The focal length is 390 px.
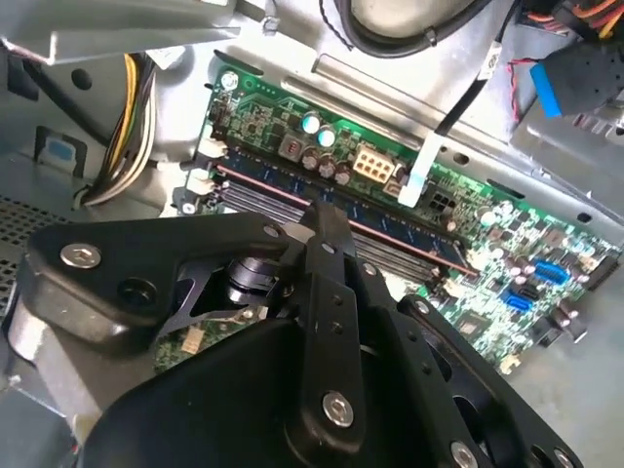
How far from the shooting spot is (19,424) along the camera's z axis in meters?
0.133

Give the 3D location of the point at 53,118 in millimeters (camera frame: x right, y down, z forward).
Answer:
(-136, -61, 201)

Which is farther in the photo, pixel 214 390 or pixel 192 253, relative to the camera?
pixel 192 253

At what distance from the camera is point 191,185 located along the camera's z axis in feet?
0.626

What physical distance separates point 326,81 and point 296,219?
7.1 cm

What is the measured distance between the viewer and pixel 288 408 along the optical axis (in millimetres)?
64

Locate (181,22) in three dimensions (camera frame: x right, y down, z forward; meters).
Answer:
(-0.035, -0.056, 0.102)

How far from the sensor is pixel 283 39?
177 mm

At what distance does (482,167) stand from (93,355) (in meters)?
0.201

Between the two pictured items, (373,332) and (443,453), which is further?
(373,332)

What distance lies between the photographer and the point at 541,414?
0.234 m

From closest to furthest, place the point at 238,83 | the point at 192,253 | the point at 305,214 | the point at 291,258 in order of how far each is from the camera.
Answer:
1. the point at 192,253
2. the point at 291,258
3. the point at 305,214
4. the point at 238,83

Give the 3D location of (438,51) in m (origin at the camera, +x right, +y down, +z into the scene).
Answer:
(0.062, -0.089, 0.186)

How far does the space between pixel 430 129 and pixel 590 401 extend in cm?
17.3

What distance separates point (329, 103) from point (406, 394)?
0.151m

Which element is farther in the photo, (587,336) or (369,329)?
(587,336)

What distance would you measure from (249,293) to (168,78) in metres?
0.137

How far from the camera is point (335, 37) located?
0.605 ft

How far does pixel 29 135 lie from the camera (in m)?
0.206

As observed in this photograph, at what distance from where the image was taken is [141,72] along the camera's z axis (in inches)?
7.12

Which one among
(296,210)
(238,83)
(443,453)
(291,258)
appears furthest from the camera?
(296,210)

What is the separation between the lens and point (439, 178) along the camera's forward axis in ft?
0.660

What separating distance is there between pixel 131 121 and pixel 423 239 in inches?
6.21
